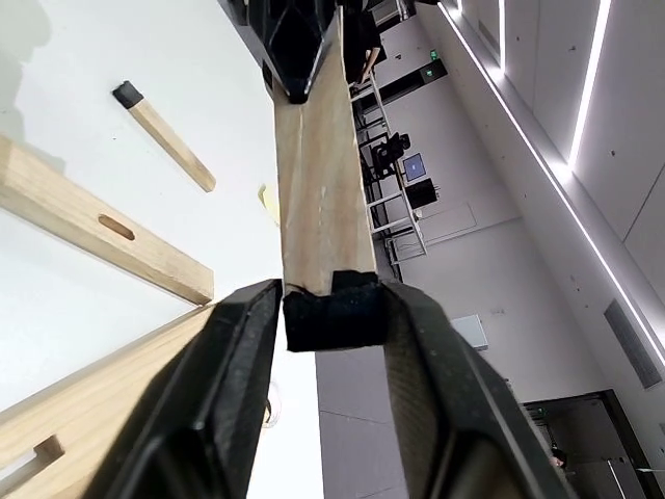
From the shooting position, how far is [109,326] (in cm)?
24.6

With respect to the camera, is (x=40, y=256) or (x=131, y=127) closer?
(x=40, y=256)

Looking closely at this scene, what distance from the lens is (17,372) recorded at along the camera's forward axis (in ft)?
0.603

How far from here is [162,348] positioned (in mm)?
257

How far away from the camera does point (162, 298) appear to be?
29.9cm

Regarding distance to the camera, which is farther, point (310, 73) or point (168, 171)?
point (168, 171)

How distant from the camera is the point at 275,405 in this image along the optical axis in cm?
40.9

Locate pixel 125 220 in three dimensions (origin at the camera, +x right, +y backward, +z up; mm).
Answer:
(-174, -268, 40)

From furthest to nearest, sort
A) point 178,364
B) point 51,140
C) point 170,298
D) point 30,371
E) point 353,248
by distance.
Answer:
point 170,298 > point 51,140 > point 30,371 > point 353,248 > point 178,364

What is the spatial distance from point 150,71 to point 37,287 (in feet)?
0.979

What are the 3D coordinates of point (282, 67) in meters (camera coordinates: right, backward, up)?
(-0.019, -0.122, 0.078)

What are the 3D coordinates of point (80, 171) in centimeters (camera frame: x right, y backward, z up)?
(-20.7, -26.1, 8.0)

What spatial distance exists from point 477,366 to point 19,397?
9.79 inches

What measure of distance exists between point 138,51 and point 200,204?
18.6 cm

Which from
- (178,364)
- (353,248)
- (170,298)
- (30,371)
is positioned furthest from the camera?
(170,298)

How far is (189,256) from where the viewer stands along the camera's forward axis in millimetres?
328

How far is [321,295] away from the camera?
97 millimetres

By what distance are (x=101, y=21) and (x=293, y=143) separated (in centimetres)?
37.1

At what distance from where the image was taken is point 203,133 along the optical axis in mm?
442

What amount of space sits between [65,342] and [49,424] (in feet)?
0.183

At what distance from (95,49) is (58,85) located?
3.06 inches

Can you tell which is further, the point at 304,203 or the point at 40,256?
the point at 40,256

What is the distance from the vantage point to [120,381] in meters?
0.221
